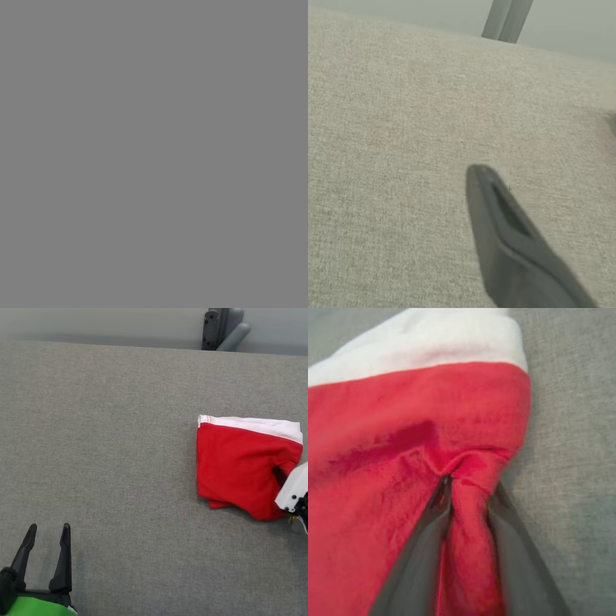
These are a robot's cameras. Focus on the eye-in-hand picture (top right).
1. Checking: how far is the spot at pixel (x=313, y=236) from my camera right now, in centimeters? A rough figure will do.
It's about 19 cm away.
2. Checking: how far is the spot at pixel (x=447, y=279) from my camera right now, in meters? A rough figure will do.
Close to 0.20 m.
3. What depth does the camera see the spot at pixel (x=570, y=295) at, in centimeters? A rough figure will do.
8 cm or so.
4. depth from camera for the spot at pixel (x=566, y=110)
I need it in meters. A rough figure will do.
Looks like 0.35 m.
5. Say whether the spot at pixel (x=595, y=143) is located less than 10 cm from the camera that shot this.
No.
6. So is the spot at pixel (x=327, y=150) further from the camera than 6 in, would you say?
Yes.
